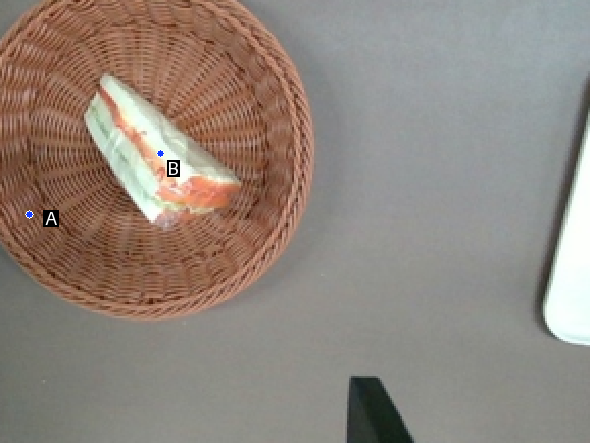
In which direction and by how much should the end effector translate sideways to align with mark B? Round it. Left 3cm
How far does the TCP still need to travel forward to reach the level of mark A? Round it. 39cm
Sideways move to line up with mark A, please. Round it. Left 16cm
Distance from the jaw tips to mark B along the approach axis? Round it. 30cm
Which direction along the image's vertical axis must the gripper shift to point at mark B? Up
